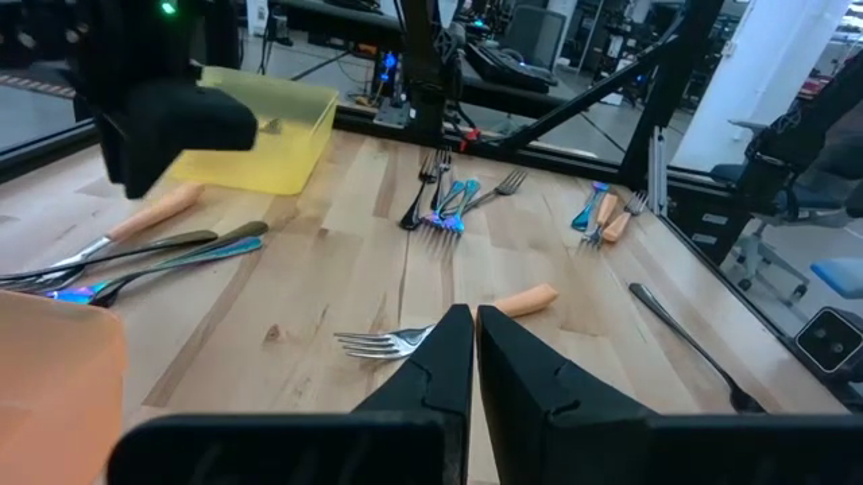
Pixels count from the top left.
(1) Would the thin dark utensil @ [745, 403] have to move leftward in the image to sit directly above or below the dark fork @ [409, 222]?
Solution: yes
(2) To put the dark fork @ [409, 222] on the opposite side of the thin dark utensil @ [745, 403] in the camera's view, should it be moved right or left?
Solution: right
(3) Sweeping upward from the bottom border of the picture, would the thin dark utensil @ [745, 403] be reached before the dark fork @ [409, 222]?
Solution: yes
